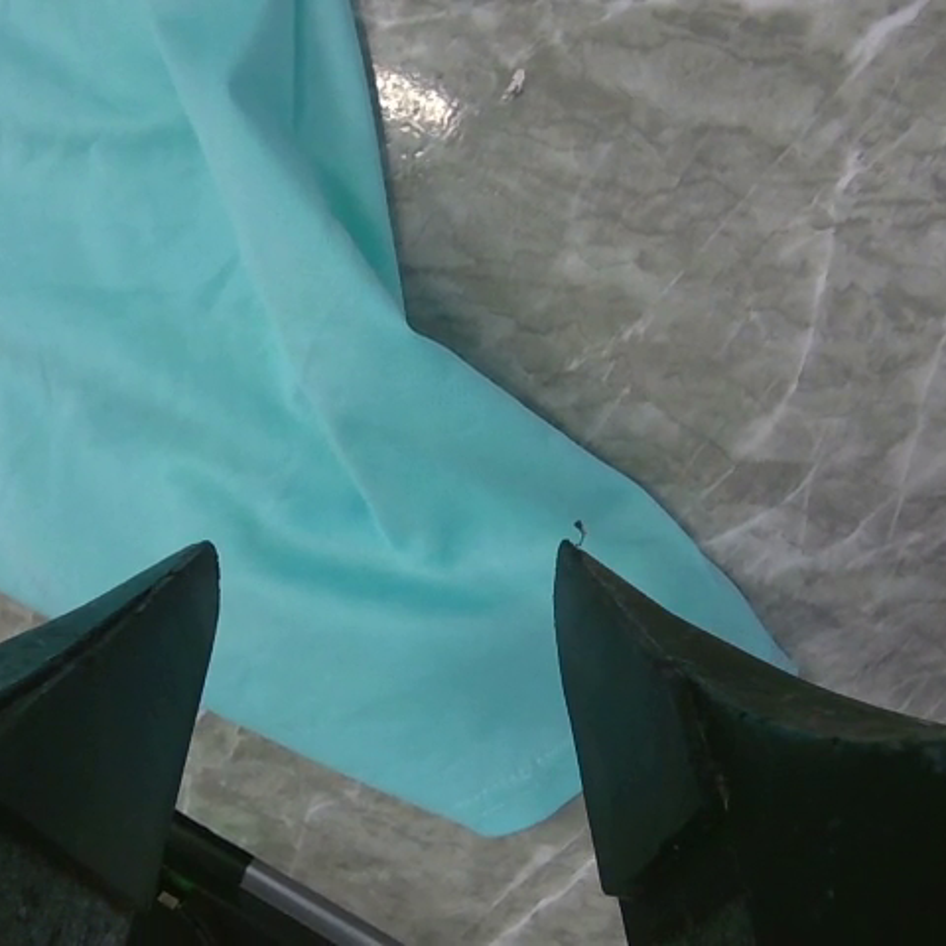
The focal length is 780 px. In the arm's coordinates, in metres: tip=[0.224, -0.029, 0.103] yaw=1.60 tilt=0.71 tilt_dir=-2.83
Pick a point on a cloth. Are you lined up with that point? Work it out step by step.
Cloth: pixel (58, 296)
Spot straight below the gripper: (458, 479)
Offset right in the picture: about -0.140 m
Offset up in the picture: about 0.054 m
Picture right, in the arm's axes = (cos(yaw), sin(yaw)) = (cos(1.60), sin(1.60)) = (-0.029, 1.000)
Picture up, in the arm's axes = (-sin(yaw), cos(yaw)) = (-1.000, -0.029)
Move = offset right * picture right + offset up * picture up = -0.140 * (-0.029, 1.000) + 0.054 * (-1.000, -0.029) = (-0.050, -0.142) m
Target = tip + move = (0.224, -0.029) + (-0.050, -0.142) = (0.174, -0.171) m
Distance to move = sqrt((-0.050)^2 + (-0.142)^2) = 0.151 m
Lined up (within 0.02 m)? 0.151 >= 0.02, so no
